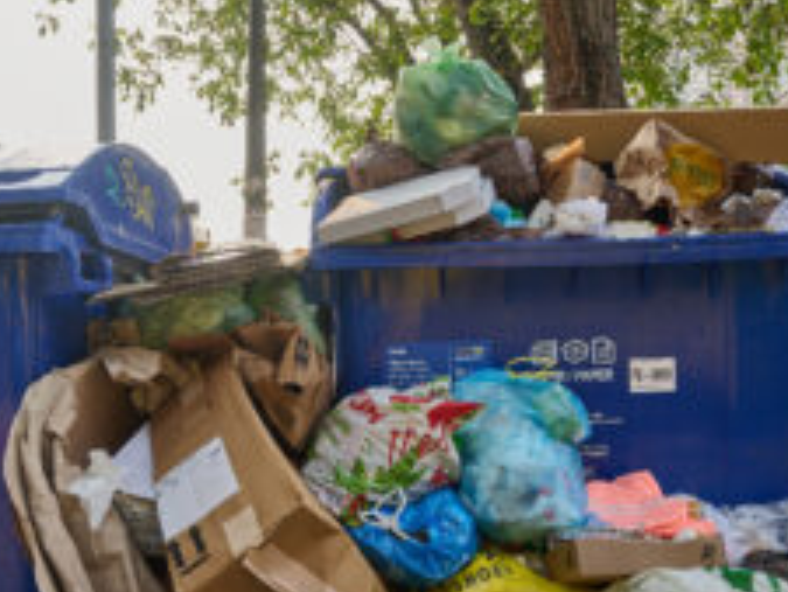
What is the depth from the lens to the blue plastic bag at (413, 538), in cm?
242.2
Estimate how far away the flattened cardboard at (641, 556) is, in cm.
239.3
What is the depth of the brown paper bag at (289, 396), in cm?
261.3
